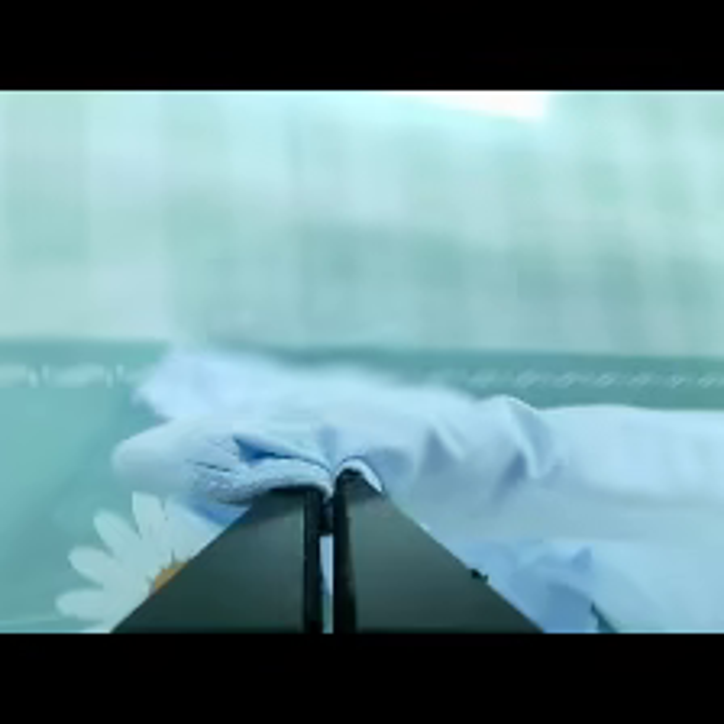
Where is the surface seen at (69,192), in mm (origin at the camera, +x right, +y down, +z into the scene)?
(-142, -96, 410)

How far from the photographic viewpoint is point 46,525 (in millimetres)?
363

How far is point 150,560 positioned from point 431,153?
32.3 cm

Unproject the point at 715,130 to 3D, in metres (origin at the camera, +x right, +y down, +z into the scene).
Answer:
(0.327, -0.211, 0.671)

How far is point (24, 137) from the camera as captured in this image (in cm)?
40.6

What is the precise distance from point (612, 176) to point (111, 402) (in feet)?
1.396

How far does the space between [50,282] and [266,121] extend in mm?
170

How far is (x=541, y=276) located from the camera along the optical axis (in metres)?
0.549

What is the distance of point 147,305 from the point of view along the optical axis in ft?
1.361

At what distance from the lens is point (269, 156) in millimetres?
471

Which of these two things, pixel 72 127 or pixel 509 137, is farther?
pixel 509 137

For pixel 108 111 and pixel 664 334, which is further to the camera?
pixel 664 334

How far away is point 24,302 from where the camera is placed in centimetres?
38.6

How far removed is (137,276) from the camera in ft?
1.368

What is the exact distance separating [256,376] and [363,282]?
3.84 inches

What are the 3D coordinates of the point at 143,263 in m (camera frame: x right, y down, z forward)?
(-0.105, -0.060, 0.420)

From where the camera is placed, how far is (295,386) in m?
0.441

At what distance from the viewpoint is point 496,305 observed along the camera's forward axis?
0.524m

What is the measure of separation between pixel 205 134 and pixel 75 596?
26.5 cm

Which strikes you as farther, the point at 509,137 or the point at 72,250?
the point at 509,137

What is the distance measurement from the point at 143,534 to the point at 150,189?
0.189 meters
